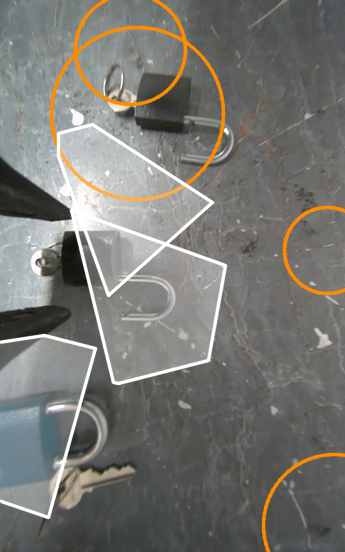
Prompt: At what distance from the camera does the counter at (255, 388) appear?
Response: around 11 cm

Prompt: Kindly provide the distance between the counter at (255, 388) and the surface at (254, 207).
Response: around 10 cm

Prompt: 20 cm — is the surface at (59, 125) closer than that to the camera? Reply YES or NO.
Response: YES

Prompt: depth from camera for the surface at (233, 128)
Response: around 13 cm

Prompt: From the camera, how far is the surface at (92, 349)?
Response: around 11 cm

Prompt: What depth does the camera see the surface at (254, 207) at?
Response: around 12 cm

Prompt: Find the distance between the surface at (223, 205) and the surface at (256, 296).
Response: around 6 cm

